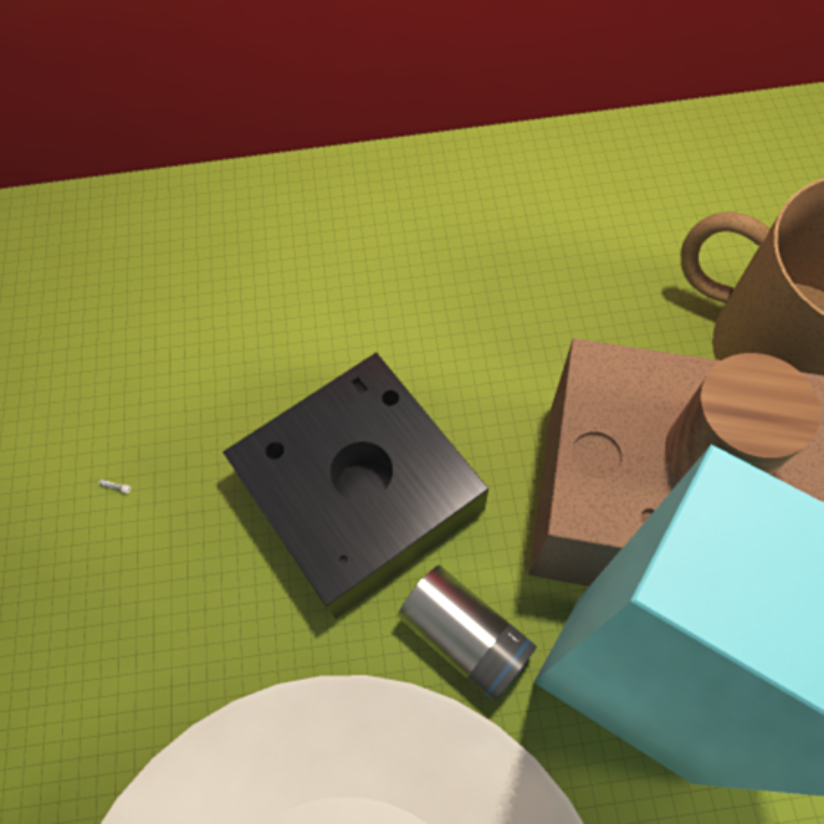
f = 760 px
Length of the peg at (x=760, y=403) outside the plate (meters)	0.052 m
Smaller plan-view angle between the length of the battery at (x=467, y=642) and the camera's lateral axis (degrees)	41°
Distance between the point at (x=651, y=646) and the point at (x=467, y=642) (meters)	0.159 m
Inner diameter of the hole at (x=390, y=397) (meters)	0.009 m
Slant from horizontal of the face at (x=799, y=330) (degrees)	90°
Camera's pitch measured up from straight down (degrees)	25°
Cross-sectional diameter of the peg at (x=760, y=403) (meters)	0.044 m
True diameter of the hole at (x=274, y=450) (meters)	0.010 m
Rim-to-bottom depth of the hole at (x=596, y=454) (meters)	0.003 m
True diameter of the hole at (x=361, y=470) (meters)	0.032 m
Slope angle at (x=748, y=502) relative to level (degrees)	0°
